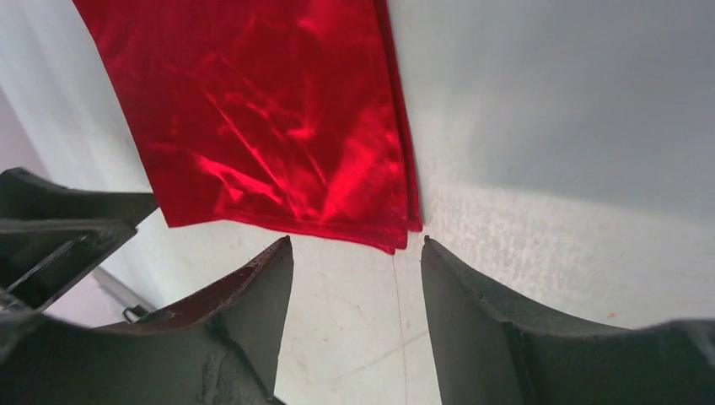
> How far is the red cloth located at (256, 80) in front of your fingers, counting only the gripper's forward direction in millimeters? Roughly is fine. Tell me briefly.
103 mm more.
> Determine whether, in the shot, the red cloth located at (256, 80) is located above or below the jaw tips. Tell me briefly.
The red cloth located at (256, 80) appears above the jaw tips in the shot.
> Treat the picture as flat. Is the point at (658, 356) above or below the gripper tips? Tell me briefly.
In the picture, the point at (658, 356) is below the gripper tips.
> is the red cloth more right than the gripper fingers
No
